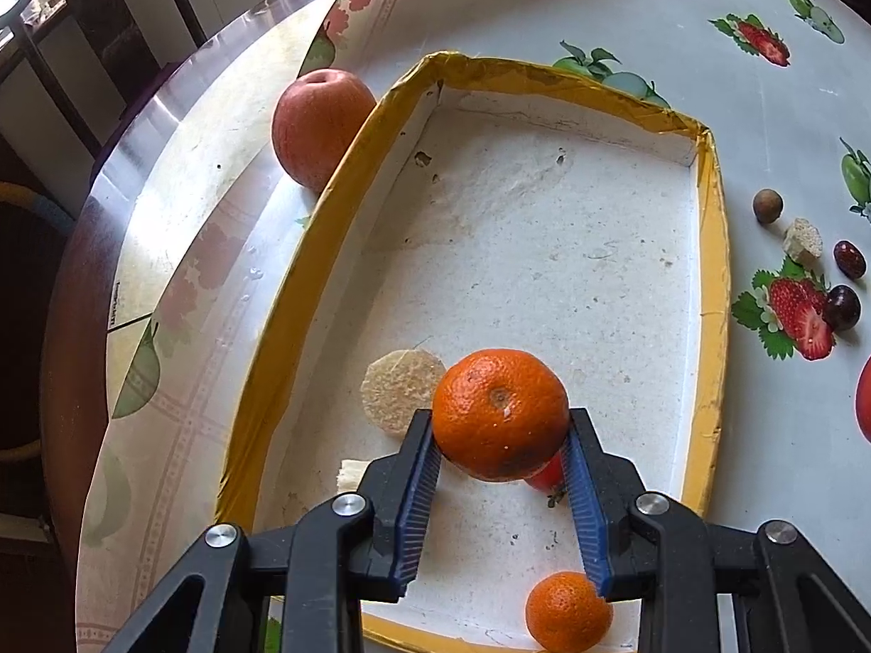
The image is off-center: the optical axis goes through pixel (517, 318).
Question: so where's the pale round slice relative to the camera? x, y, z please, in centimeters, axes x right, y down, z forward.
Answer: [-4.1, 3.1, 17.3]

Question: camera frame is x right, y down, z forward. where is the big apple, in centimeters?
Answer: [-9.6, -9.9, 20.6]

